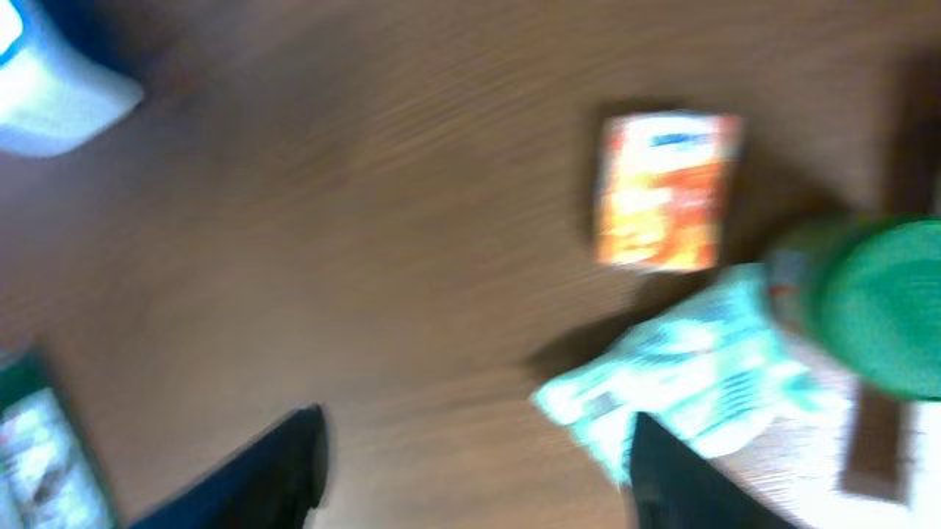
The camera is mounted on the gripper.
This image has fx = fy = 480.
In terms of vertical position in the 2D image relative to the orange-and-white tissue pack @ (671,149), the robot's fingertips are further down.
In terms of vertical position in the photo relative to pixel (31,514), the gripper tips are further up.
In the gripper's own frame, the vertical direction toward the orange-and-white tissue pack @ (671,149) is up.
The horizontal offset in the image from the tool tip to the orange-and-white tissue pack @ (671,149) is 10.0 cm right.
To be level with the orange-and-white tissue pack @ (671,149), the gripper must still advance 16.5 cm.
